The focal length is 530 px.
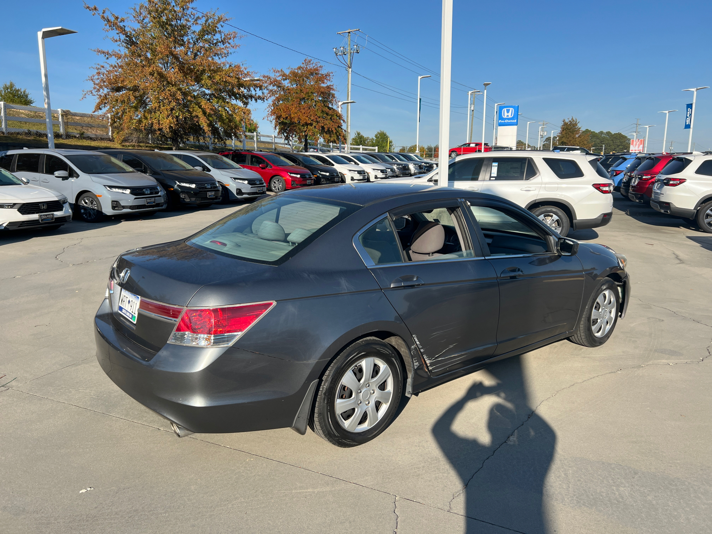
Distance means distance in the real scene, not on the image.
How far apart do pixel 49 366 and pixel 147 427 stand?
152 cm

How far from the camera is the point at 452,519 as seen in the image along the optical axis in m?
2.64

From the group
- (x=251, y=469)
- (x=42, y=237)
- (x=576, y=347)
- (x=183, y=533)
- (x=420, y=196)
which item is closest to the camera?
(x=183, y=533)

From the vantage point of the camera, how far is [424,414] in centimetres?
371

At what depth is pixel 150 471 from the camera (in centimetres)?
299

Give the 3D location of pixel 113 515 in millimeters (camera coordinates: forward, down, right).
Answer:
(2604, 1224, -1193)

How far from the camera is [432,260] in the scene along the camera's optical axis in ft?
11.9

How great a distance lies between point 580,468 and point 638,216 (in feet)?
51.9

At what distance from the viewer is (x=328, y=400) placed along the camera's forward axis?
9.87 ft

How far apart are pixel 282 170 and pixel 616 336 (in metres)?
16.4

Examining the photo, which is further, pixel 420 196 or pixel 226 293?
pixel 420 196

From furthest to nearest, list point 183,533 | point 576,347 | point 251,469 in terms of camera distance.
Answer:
point 576,347 > point 251,469 > point 183,533

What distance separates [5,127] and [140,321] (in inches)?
1083

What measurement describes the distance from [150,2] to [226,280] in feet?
79.3

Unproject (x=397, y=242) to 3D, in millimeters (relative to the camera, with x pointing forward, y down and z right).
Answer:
(3531, -165, 274)

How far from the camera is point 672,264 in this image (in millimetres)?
9156

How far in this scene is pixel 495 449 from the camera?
10.8 ft

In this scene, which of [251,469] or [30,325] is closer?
[251,469]

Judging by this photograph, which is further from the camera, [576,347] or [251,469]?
[576,347]

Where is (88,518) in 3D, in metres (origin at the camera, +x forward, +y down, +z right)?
(2.58, 1.23, -1.30)

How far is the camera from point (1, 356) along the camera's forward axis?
4535 millimetres

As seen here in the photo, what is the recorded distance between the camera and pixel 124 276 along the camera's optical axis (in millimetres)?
3227

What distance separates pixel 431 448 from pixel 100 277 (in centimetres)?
572
